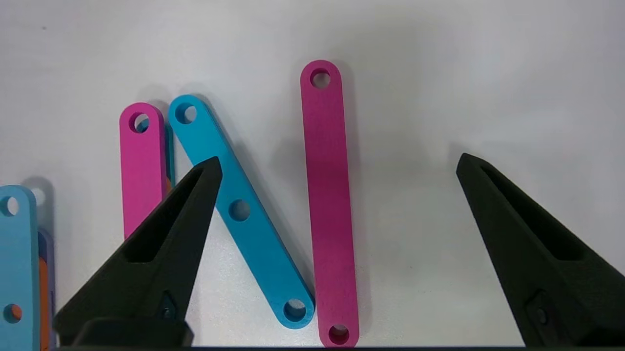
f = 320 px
Camera-to-point at <327, 109> range, in cm? 13.8
Let me know the depth of the point at <242, 164>. [cm] 14.9
What's the depth to the point at <86, 90>, in cm? 15.6
Along the optical axis, what's the offset from the point at <610, 227> to the point at <12, 176>, in cm? 2.5
How far from the camera would you say the point at <168, 300> is, in cm? 8.1
Give me the depth of the point at <285, 132>. [cm] 14.7
